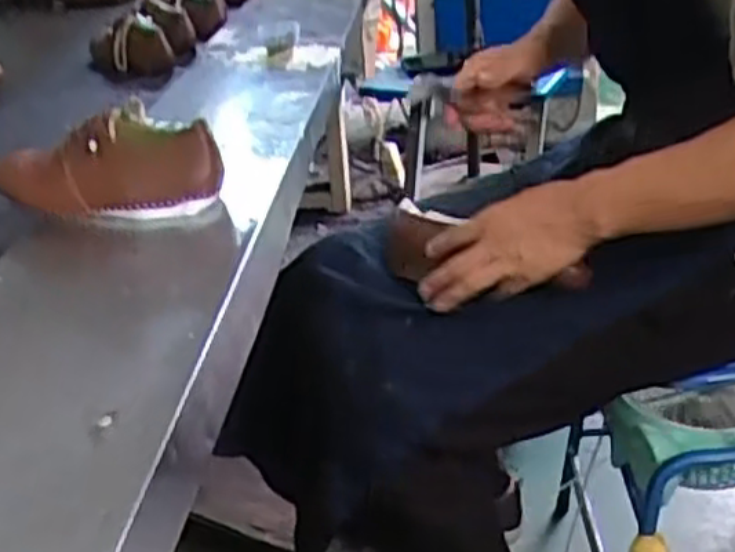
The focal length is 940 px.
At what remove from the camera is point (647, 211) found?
2.521 feet

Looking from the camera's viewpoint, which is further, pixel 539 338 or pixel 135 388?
pixel 539 338

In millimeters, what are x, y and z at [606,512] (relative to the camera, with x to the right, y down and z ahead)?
(294, 292, 1149)

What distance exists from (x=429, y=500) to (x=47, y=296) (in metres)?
0.438

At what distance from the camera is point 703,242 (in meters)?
0.813

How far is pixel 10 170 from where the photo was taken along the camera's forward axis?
930mm

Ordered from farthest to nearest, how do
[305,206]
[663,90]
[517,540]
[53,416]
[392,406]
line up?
1. [305,206]
2. [517,540]
3. [663,90]
4. [392,406]
5. [53,416]

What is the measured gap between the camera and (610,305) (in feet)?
2.807

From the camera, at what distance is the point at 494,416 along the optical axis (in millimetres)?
902

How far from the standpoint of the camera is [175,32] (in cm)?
165.9

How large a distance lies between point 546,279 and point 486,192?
205 millimetres

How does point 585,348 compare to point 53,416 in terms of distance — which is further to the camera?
point 585,348

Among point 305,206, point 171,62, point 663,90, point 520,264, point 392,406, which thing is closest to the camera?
point 520,264

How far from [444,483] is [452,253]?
0.236 m

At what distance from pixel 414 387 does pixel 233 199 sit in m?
0.795

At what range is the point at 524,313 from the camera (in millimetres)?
864

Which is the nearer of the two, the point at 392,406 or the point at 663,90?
the point at 392,406

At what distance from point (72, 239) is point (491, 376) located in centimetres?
41.5

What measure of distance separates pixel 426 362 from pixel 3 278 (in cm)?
38.8

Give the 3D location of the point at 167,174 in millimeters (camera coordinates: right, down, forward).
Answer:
(-179, -91, 850)

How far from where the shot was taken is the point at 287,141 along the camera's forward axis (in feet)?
4.654

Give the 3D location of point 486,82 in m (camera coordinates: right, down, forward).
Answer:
(0.119, -0.194, 0.938)

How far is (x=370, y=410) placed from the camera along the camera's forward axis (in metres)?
0.944
